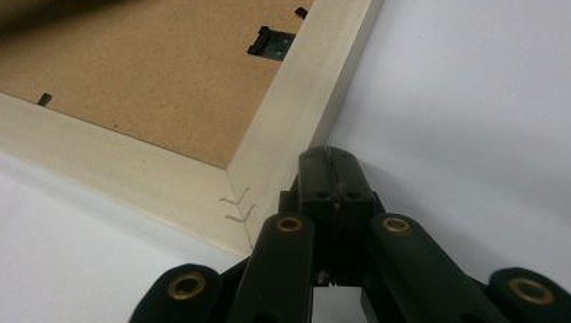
<question>From the camera, how far is point (565, 0)? Give it in centimeters. Number only.</question>
<answer>14.1</answer>
<question>From the camera, how far is point (12, 45)? Give it in centimeters. Number only.</question>
<answer>20.6</answer>
<question>As seen in the photo, which lies farther from the camera: point (525, 179) or point (243, 77)?</question>
<answer>point (243, 77)</answer>
<question>the camera and point (162, 185) less than 8.5cm apart?</question>
<answer>No.</answer>
<question>If you measured from the camera, would point (322, 108) or point (235, 6) be closer?</question>
<answer>point (322, 108)</answer>
<question>Length of the straight line joining point (565, 0) and point (243, 77)? Give it in centimeters. Number only.</question>
<answer>15.2</answer>
